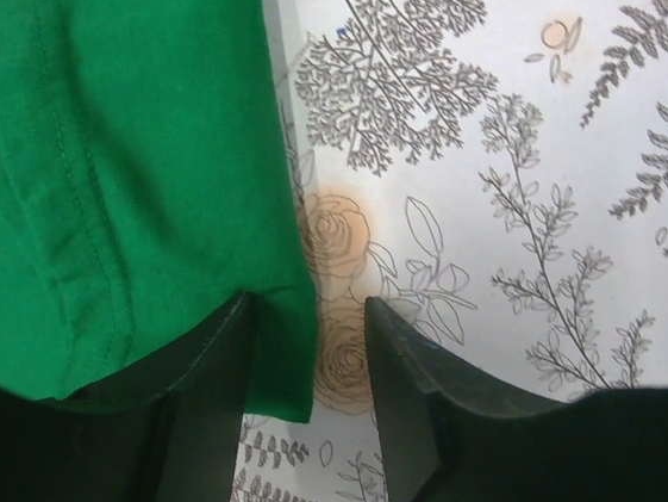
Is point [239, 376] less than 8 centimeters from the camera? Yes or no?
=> No
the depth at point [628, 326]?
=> 14.8 centimeters
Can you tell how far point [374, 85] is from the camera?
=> 14.6 centimeters
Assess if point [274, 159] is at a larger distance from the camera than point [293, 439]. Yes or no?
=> No
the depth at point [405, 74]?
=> 14.5 centimeters
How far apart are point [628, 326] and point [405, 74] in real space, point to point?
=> 10.4 centimeters
